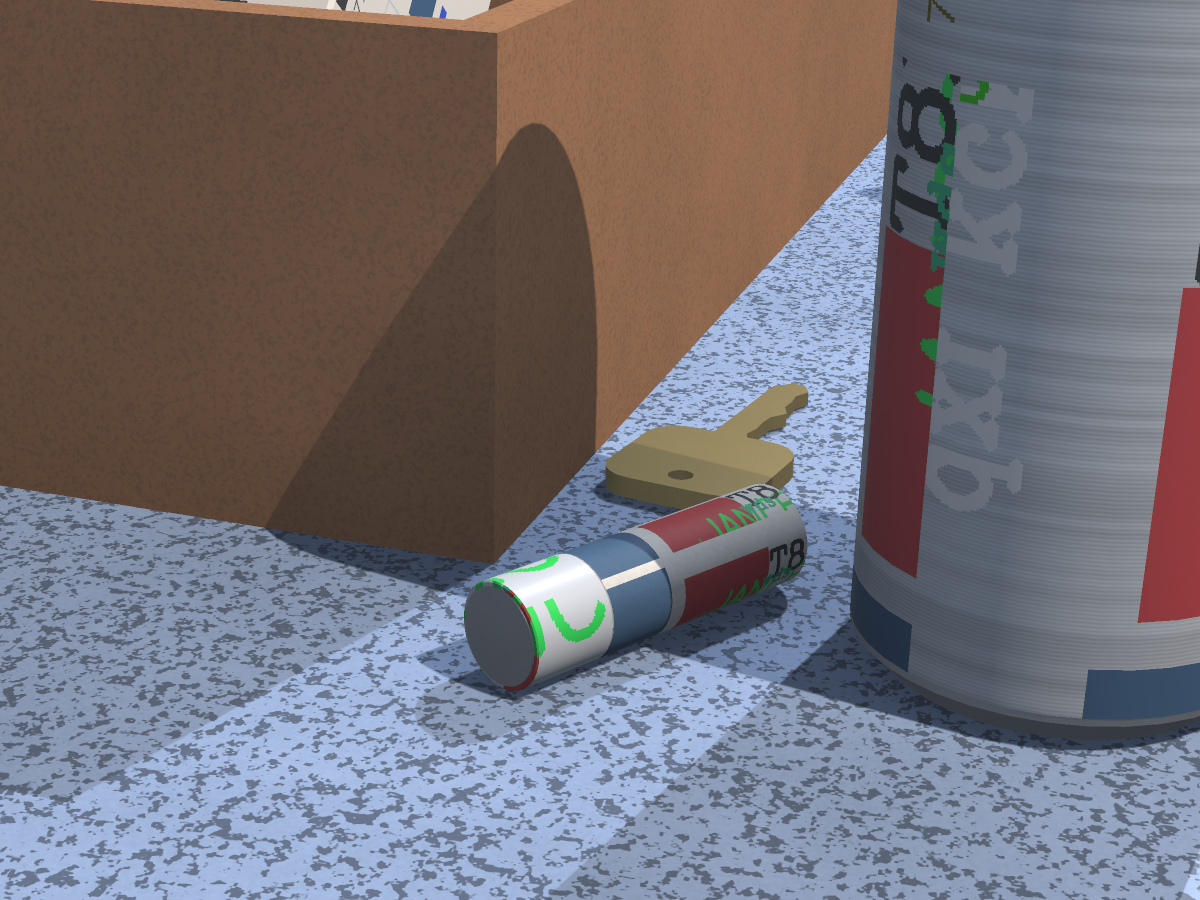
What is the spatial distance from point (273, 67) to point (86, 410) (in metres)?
0.063

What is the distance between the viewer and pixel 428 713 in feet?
0.796

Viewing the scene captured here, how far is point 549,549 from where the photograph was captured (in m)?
0.289

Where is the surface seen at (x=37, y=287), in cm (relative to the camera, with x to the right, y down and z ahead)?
(-8.2, -2.4, 29.2)

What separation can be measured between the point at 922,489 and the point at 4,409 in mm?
144

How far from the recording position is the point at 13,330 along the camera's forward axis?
11.65 inches

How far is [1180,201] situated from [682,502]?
0.358ft

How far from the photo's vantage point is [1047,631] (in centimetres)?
23.2

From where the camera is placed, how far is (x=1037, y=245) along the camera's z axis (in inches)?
8.58

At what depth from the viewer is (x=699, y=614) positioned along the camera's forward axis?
264mm

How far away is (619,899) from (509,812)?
2.0 cm

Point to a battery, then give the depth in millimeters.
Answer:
(632, 585), 252 millimeters

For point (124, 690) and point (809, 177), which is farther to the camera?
point (809, 177)

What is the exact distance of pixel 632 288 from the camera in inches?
13.14

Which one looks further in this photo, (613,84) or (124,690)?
(613,84)

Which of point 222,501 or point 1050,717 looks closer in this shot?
point 1050,717

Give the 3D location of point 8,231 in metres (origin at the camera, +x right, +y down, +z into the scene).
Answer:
(-0.086, -0.032, 0.290)

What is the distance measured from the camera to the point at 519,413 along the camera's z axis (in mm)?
286
